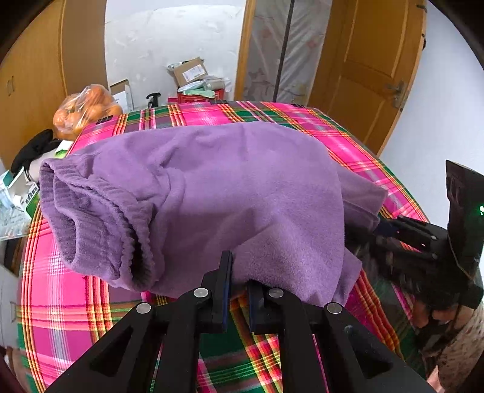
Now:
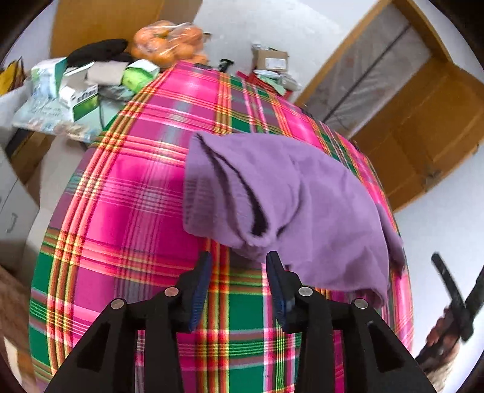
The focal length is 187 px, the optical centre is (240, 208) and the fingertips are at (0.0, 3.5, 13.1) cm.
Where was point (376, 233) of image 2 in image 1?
[292, 186]
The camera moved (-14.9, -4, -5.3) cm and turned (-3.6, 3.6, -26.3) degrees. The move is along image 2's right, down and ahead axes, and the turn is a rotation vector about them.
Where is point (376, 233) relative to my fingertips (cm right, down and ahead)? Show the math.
Match in image 1: (292, 186)
Lens distortion: too large to triangulate
Depth ≈ 22.0 cm
Right of the camera ≈ 19.9 cm
Down from the camera ≈ 3.7 cm
From the fingertips = (right, down, depth) - fingertips = (19.9, 3.7, 22.0) - (0.0, 3.5, 13.1) = (19.9, 0.2, 8.9) cm
Is that point where the fingertips would close? no
